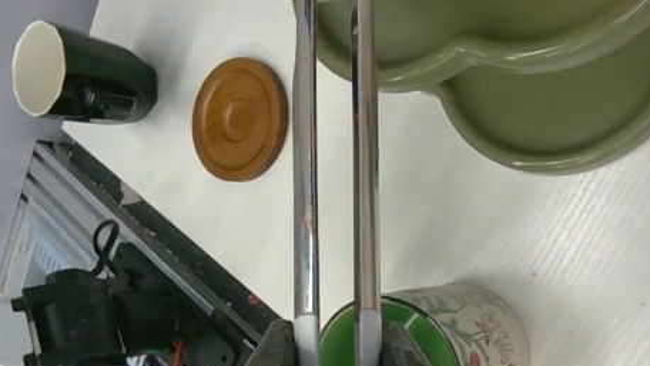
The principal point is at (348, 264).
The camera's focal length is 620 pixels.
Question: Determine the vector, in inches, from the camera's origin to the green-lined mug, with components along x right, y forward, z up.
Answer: (2.5, 14.0, -1.3)

